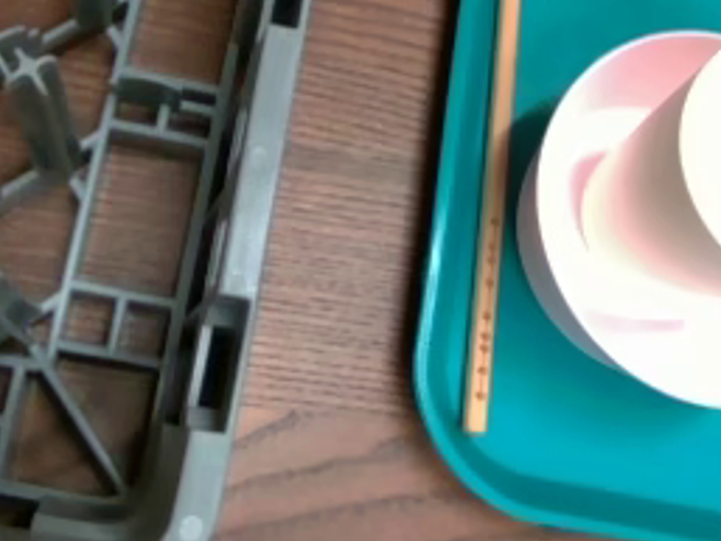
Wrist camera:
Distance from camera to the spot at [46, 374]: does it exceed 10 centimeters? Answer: yes
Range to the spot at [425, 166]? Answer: 32.3 centimeters
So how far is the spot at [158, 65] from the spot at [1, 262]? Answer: 8.3 centimeters
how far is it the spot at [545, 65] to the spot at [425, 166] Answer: 6.2 centimeters
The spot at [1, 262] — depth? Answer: 28.0 centimeters
